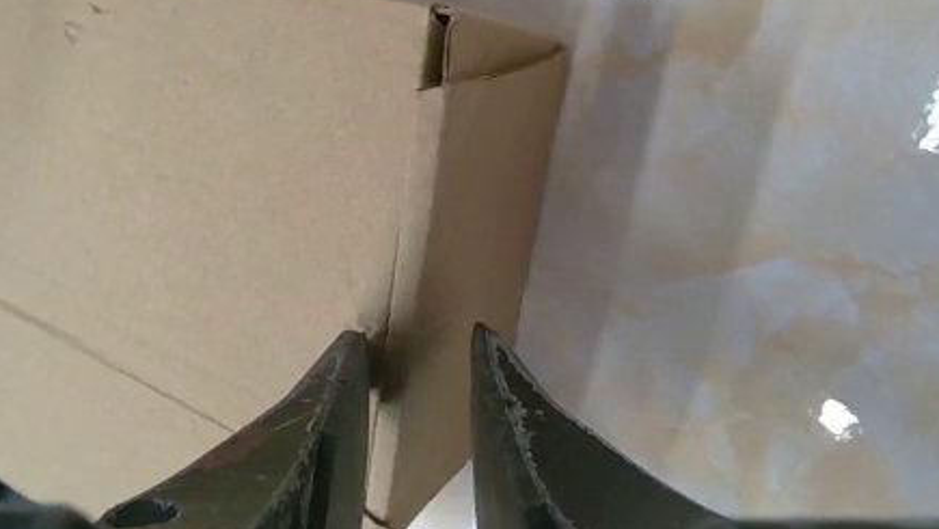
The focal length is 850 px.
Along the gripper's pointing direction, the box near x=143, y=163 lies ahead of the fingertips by 39 mm.
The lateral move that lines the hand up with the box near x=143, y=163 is 56 mm left.
